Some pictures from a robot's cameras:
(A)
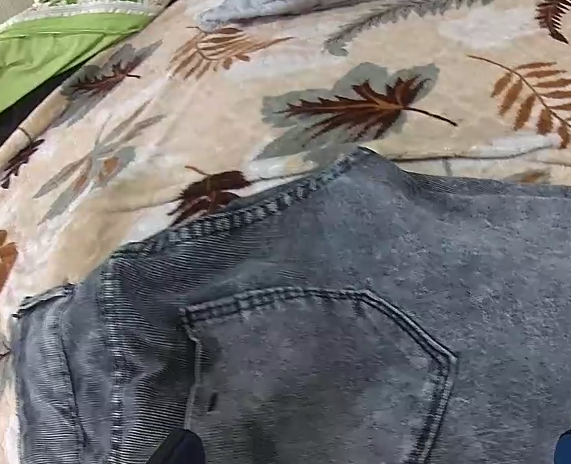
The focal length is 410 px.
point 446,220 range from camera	8.3 inches
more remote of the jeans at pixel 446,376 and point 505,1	point 505,1
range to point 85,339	8.0 inches
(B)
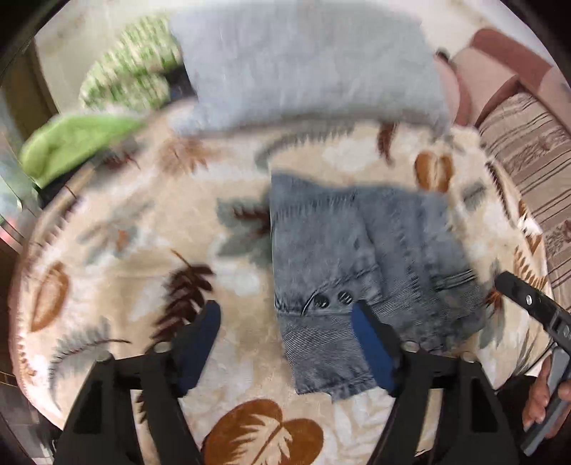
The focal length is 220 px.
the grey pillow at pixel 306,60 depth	12.3 inches
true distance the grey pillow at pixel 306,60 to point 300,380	19.7 inches
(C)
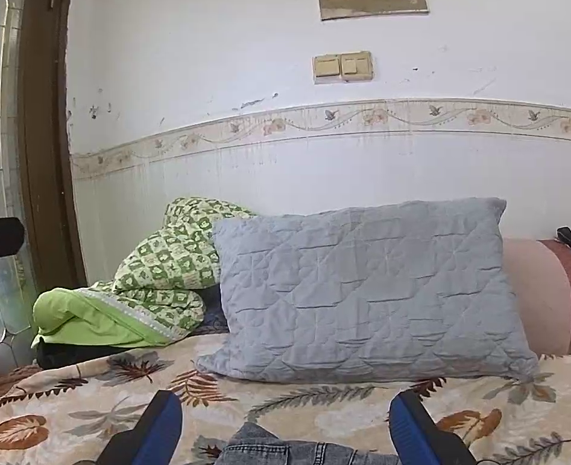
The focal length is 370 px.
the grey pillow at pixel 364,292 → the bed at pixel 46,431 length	25.3 inches
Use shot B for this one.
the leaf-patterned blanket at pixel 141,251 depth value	9.6 inches
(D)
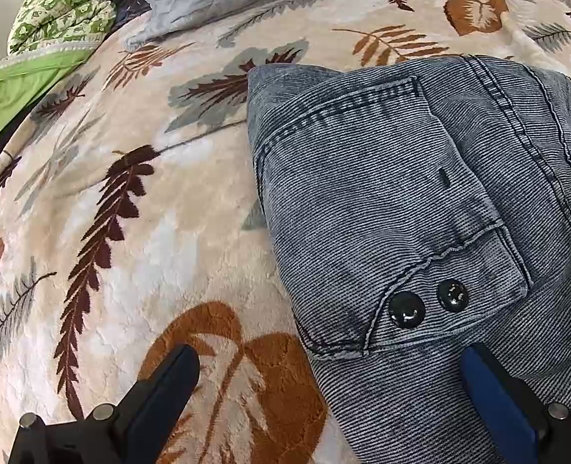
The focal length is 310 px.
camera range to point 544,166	4.3 inches
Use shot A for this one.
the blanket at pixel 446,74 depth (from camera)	12.7 inches
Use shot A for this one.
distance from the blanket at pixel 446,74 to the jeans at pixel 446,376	10.5 inches
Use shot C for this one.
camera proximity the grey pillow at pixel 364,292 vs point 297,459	point 297,459
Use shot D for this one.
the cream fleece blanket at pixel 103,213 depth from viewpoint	8.8 inches
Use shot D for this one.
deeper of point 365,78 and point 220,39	point 220,39
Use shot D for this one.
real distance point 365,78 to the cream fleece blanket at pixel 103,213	8.6 inches
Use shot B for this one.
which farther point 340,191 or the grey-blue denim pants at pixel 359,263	point 340,191
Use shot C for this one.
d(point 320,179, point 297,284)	17.5 inches
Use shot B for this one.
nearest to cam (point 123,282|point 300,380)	point 300,380
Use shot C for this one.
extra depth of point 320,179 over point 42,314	13.6 inches
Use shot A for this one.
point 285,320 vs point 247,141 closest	point 285,320
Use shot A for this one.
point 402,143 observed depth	11.0 inches
